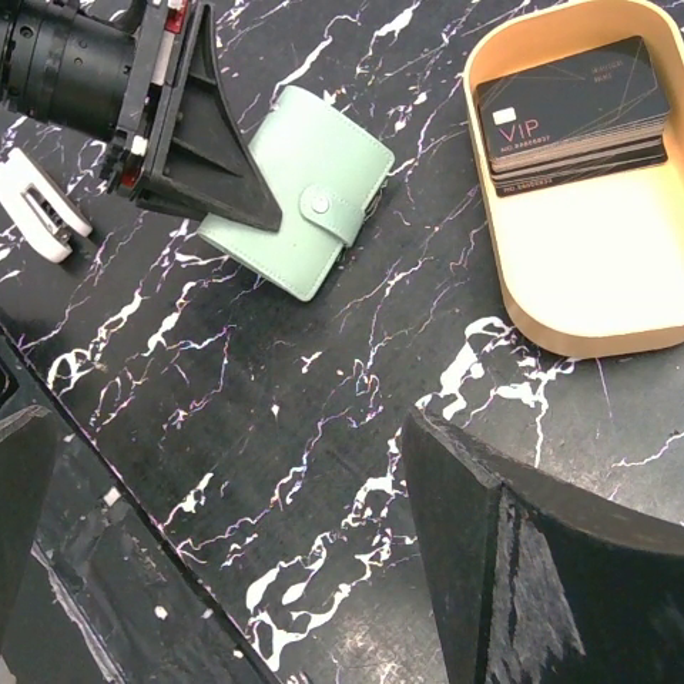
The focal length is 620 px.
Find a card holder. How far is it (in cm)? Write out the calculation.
Location: (321, 160)
Edge pixels: (256, 166), (360, 230)
Apparent size = √((360 − 256)² + (230 − 166)²) = 122 px
Physical size ≈ 7.1 cm
Distance = focal length × physical size ÷ apparent size = 620 × 7.1 ÷ 122 = 36.1 cm
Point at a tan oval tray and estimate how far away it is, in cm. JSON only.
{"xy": [623, 248], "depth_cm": 31.5}
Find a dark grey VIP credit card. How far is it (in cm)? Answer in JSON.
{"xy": [586, 96], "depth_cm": 32.7}
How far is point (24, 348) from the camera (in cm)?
44.4
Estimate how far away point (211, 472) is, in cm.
36.1
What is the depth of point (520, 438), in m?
0.307
